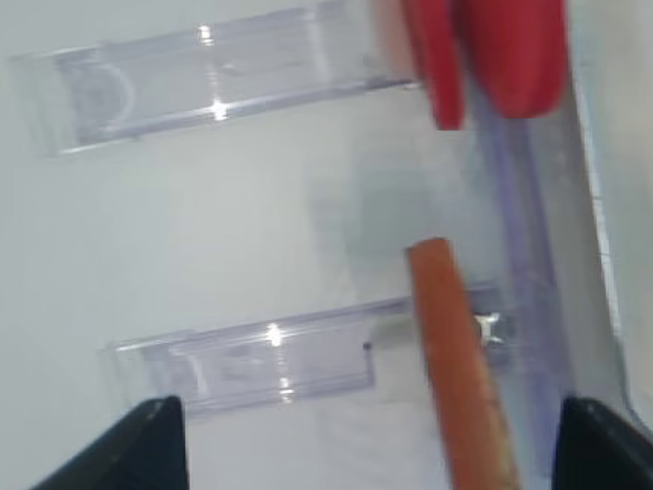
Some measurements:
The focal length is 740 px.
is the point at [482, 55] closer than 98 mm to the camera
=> No.
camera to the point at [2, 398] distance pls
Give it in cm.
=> ~31.4 cm.
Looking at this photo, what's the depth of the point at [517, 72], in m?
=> ~0.212 m.
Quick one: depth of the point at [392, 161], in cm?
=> ~28.7 cm.
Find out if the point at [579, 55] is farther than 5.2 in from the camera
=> Yes.
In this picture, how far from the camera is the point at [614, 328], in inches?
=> ~11.4 in.
